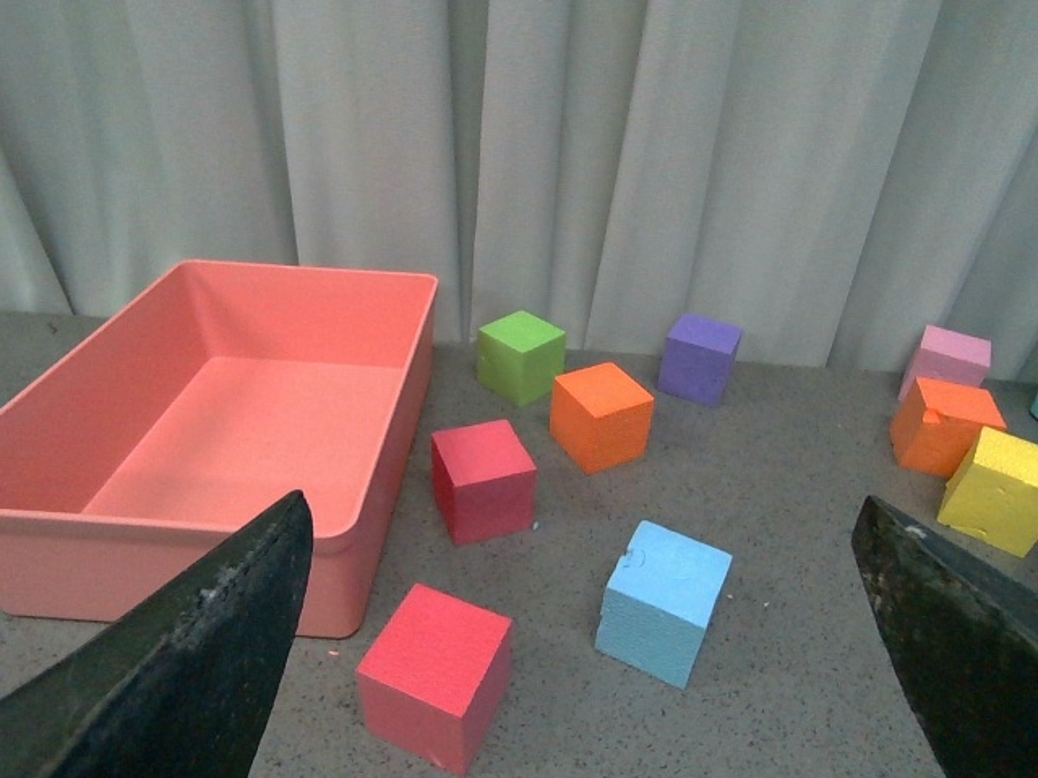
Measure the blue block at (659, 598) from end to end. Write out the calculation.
Actual size ≈ 8.2 cm
Endpoints: (635, 666), (682, 537)
Size in pixels = √((682 - 635)² + (666 - 537)²) = 137 px
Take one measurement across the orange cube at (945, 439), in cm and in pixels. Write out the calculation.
Actual size ≈ 8.1 cm
Endpoints: (937, 475), (958, 385)
Size in pixels = √((958 - 937)² + (475 - 385)²) = 92 px
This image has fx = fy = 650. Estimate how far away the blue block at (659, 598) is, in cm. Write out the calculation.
Distance from the camera = focal length × actual size / size in pixels = 650 × 8.2 / 137 = 38.9 cm
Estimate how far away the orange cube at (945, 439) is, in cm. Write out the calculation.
Distance from the camera = focal length × actual size / size in pixels = 650 × 8.1 / 92 = 57.2 cm
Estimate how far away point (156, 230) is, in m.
0.678
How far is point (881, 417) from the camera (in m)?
0.634
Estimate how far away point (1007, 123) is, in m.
0.550
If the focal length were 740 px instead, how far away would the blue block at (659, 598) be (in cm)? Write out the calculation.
Distance from the camera = focal length × actual size / size in pixels = 740 × 8.2 / 137 = 44.3 cm
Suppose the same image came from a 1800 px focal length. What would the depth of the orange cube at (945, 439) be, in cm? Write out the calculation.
Distance from the camera = focal length × actual size / size in pixels = 1800 × 8.1 / 92 = 158.5 cm
